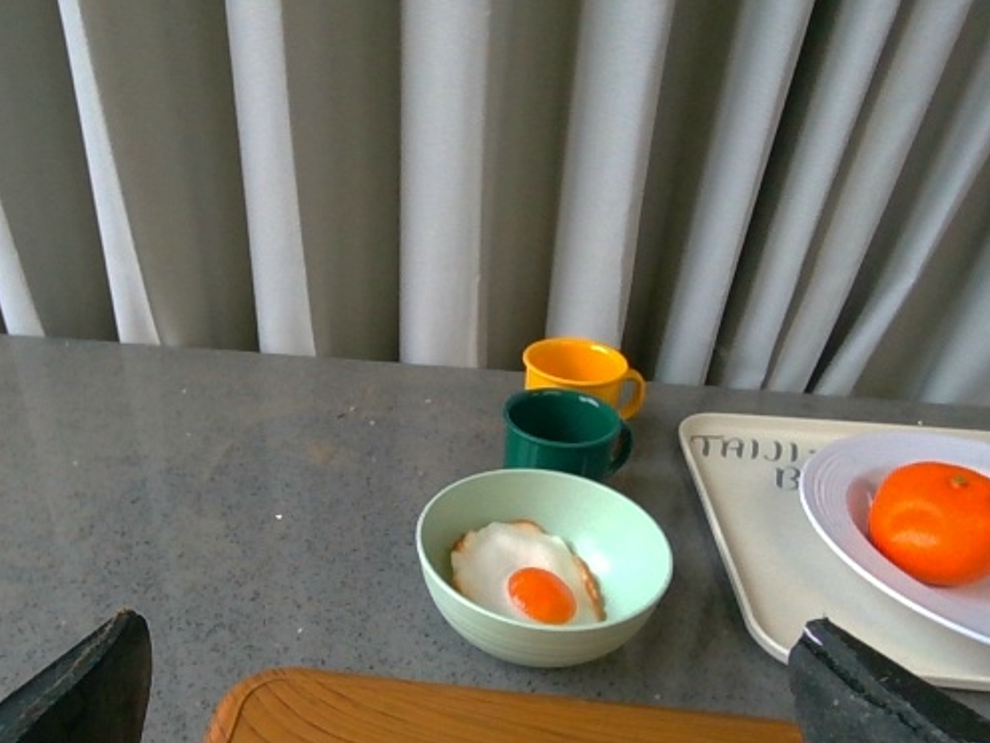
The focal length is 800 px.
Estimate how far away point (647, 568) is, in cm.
41.1
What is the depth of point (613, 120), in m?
0.575
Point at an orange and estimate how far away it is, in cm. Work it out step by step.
Position in the image: (941, 520)
Edge pixels: (916, 575), (969, 470)
Apparent span = √((969 - 916)² + (575 - 470)²) = 118 px
True span ≈ 7.0 cm
Distance from the camera = focal length × true span / apparent span = 800 × 7.0 / 118 = 47.5 cm
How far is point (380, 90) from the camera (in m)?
0.620
